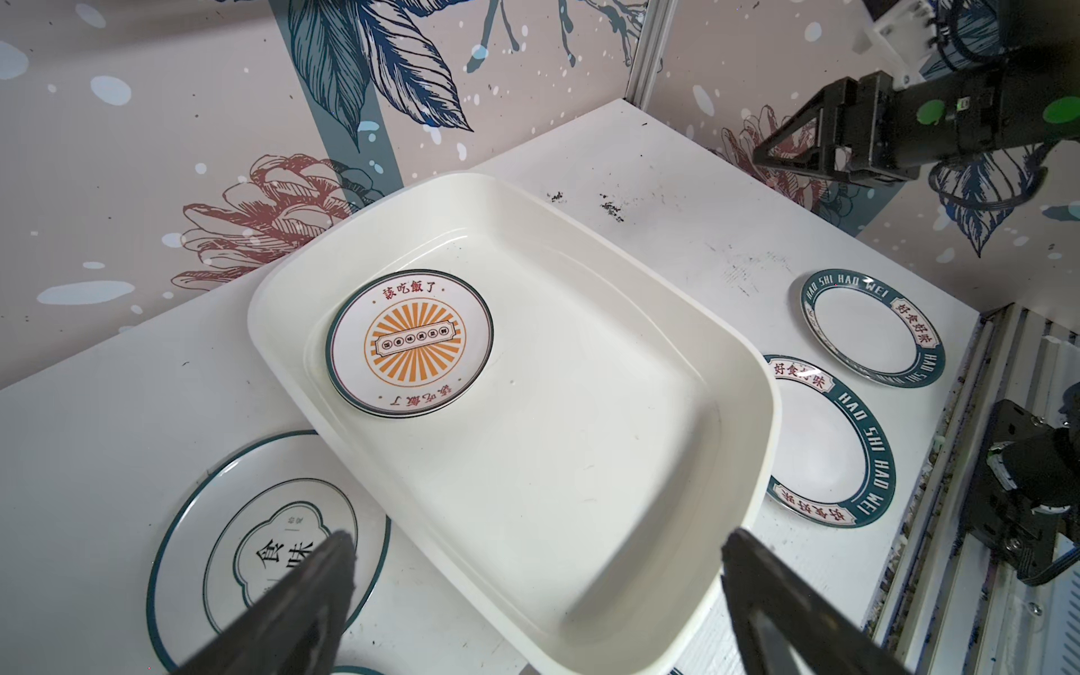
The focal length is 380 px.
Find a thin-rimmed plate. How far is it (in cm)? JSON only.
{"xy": [834, 467], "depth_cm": 40.6}
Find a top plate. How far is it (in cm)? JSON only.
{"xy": [860, 315], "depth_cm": 53.1}
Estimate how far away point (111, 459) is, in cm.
35.4
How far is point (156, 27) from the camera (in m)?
0.33
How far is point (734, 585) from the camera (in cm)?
8.9
